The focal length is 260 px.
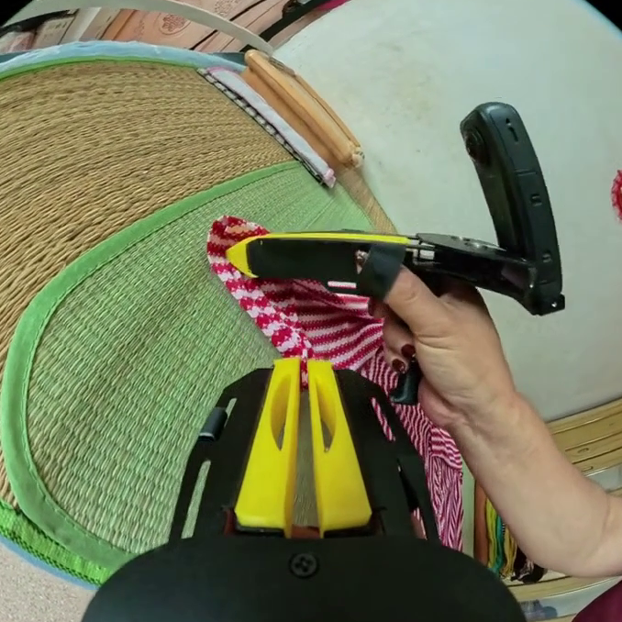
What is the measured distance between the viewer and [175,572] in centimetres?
3.0

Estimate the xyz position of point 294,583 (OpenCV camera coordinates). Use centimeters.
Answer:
(-0.3, 5.3, 3.2)

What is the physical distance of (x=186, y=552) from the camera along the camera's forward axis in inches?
1.39

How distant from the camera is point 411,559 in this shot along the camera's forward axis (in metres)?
0.04

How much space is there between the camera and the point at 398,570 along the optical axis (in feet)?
0.11

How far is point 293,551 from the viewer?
3.8cm

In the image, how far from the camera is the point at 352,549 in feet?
0.13

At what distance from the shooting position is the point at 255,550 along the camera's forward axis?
0.04m

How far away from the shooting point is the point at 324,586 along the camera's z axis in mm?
31

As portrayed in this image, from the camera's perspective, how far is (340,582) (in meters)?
0.03
